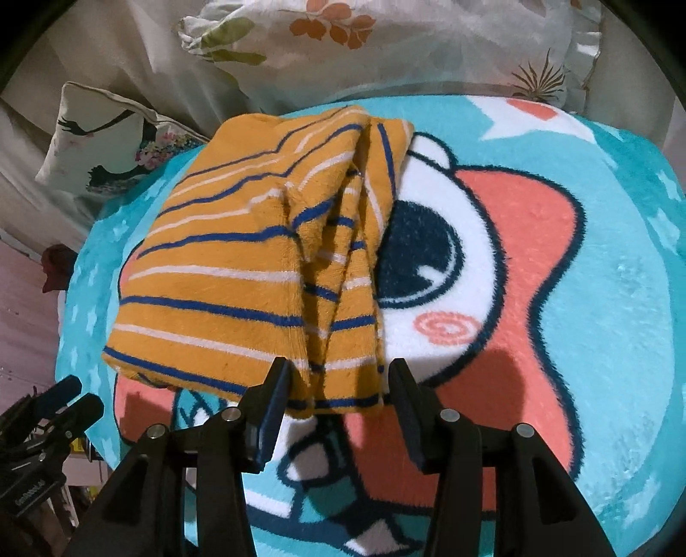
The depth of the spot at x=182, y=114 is 32 cm.
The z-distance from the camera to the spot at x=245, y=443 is 7 cm.
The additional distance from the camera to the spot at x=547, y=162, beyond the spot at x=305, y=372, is 3 cm.
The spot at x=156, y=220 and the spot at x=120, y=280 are 20 cm apart.
